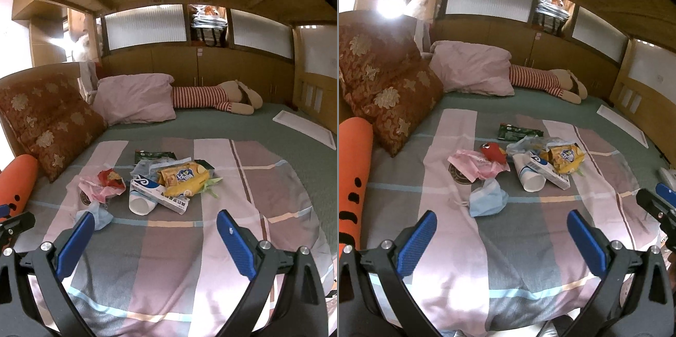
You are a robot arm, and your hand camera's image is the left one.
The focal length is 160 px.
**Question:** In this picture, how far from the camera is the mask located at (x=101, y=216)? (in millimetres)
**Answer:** 310

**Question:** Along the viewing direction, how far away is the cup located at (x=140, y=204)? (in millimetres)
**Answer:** 341

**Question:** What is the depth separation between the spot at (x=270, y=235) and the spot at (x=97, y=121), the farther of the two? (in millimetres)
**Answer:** 423

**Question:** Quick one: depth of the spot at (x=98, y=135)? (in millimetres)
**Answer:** 701

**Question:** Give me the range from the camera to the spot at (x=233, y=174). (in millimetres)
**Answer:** 450

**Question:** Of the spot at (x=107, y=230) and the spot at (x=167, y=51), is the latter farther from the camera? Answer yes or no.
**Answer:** Yes.

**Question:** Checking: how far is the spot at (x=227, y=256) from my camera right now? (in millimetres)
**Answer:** 258

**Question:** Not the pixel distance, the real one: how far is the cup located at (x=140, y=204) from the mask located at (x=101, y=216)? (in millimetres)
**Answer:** 92

